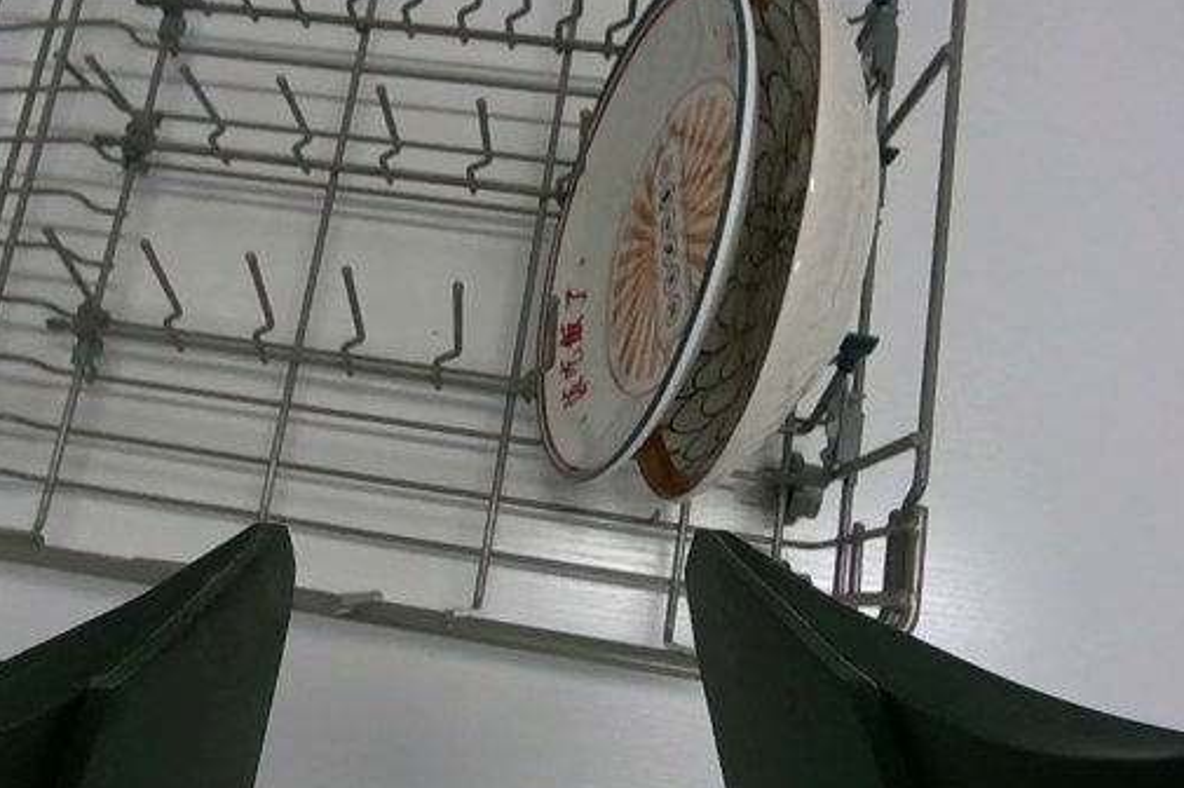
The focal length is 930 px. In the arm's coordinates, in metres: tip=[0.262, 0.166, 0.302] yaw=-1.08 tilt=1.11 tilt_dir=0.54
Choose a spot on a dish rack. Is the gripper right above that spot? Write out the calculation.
Dish rack: at (177, 261)
Spot straight below the gripper: (548, 617)
Error right in the picture ≈ -0.197 m
Error up in the picture ≈ 0.189 m
Picture right, in the arm's axes = (cos(yaw), sin(yaw)) = (cos(-1.08), sin(-1.08)) = (0.471, -0.882)
Picture up, in the arm's axes = (-sin(yaw), cos(yaw)) = (0.882, 0.471)
Move = error right × picture right + error up × picture up = -0.197 × (0.471, -0.882) + 0.189 × (0.882, 0.471) = (0.074, 0.263) m
New position = tip + move = (0.262, 0.166) + (0.074, 0.263) = (0.336, 0.429) m
Distance to move = √(0.074² + 0.263²) = 0.273 m
Lined up (within 0.02 m)? 0.273 ≥ 0.02, so no
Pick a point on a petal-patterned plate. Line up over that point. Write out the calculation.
Petal-patterned plate: at (650, 223)
Spot straight below the gripper: (548, 617)
Error right in the picture ≈ 0.049 m
Error up in the picture ≈ 0.154 m
Picture right, in the arm's axes = (cos(yaw), sin(yaw)) = (cos(-1.08), sin(-1.08)) = (0.471, -0.882)
Picture up, in the arm's axes = (-sin(yaw), cos(yaw)) = (0.882, 0.471)
Move = error right × picture right + error up × picture up = 0.049 × (0.471, -0.882) + 0.154 × (0.882, 0.471) = (0.159, 0.029) m
New position = tip + move = (0.262, 0.166) + (0.159, 0.029) = (0.421, 0.195) m
Distance to move = √(0.159² + 0.029²) = 0.162 m
Lined up to begin with (within 0.02 m)? 0.162 ≥ 0.02, so no
